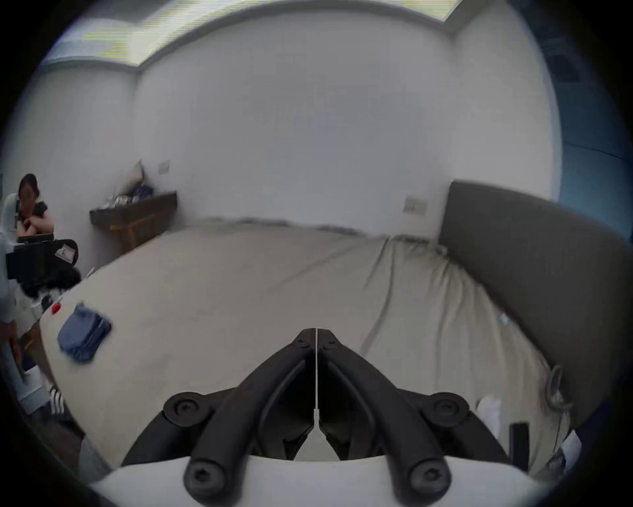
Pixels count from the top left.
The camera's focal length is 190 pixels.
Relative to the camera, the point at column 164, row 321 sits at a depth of 16.1 inches.
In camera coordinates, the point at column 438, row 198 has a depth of 45.1 inches.
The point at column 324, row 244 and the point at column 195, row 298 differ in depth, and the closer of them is the point at column 195, row 298.
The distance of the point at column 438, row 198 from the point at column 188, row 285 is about 61.8 inches.
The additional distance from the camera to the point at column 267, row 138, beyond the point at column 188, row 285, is 21.7 inches.
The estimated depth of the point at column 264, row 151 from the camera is 46.4 inches.
